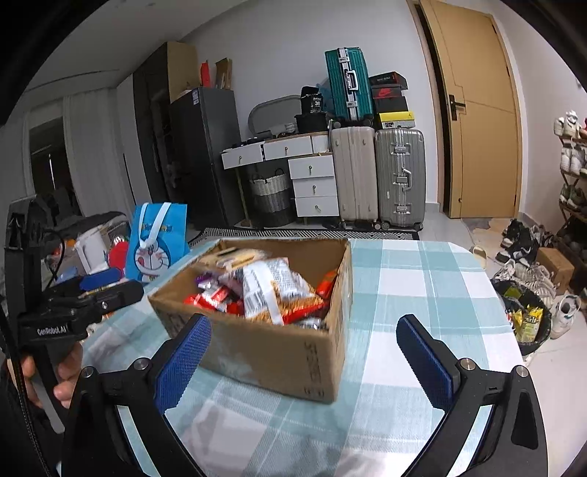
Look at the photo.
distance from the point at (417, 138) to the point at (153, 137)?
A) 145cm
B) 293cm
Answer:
B
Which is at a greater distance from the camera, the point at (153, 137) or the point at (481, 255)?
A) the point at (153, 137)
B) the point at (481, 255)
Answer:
A
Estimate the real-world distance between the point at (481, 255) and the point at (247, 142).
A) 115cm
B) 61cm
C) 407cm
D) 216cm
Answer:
D
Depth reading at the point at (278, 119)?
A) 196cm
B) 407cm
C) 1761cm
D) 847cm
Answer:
A
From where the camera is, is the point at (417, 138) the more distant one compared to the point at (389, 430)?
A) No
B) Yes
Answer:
B
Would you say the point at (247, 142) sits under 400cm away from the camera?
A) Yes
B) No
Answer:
A
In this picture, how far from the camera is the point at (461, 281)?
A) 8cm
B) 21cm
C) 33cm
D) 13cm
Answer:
C
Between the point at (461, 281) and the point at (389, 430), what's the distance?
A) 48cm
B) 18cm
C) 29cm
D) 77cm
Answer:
C
